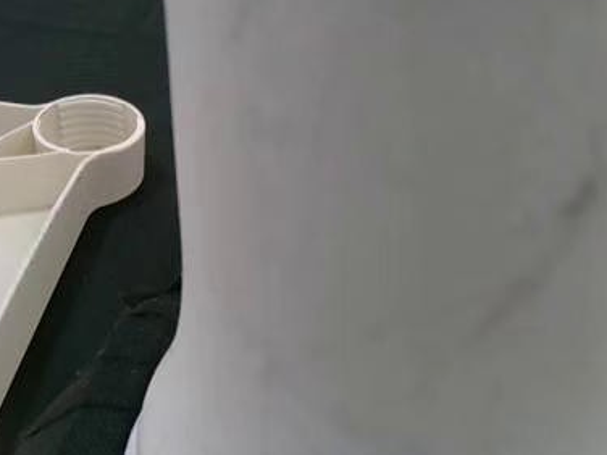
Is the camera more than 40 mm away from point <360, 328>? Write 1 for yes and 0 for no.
1
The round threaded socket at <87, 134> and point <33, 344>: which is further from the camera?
The round threaded socket at <87, 134>
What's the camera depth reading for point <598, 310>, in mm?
About 63 mm
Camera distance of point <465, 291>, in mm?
About 61 mm
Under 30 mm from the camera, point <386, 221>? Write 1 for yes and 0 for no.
0
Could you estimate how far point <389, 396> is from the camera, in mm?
About 64 mm
